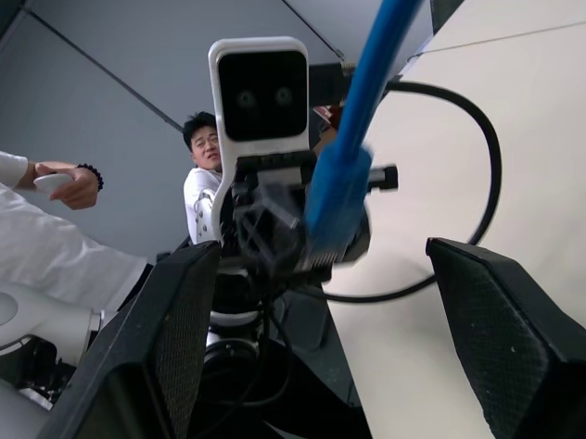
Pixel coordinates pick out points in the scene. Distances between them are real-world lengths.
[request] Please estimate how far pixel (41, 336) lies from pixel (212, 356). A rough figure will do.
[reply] about 14 centimeters
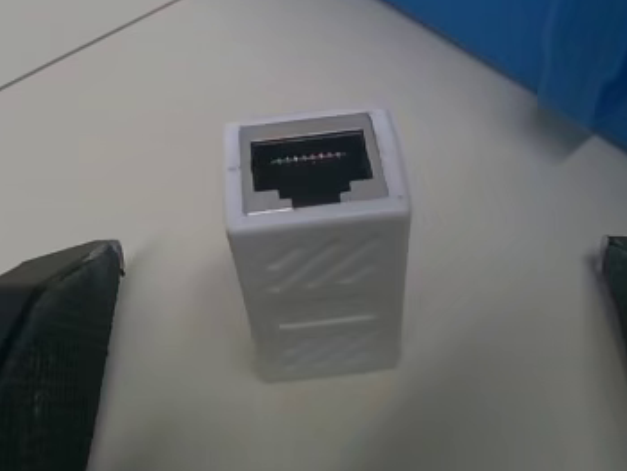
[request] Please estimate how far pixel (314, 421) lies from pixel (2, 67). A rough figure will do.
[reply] about 11 centimeters
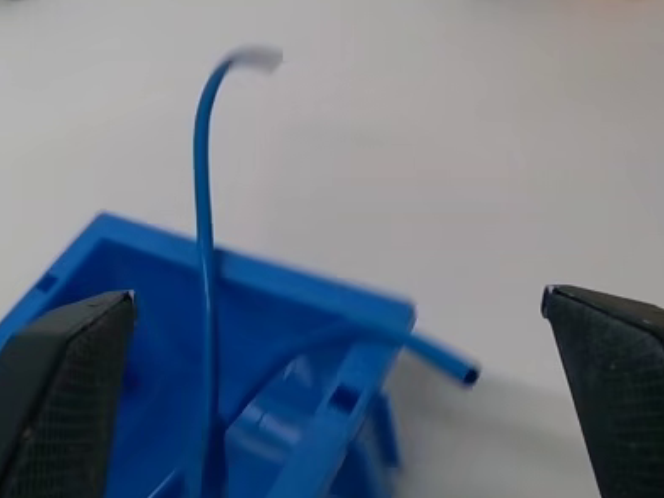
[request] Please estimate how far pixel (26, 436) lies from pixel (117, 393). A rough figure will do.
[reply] about 3 centimeters
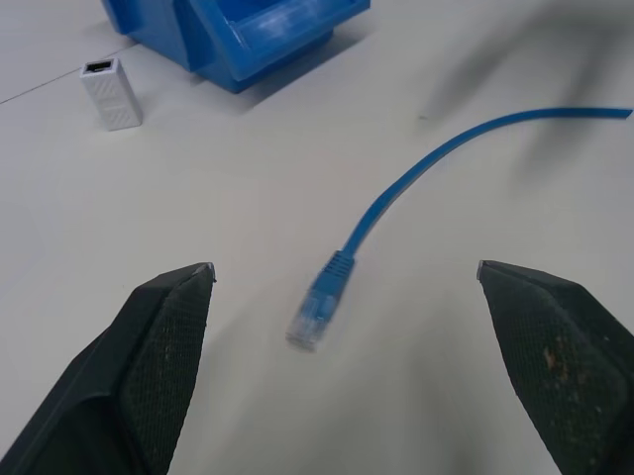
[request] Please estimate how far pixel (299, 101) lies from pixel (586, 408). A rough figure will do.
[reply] about 21 centimeters
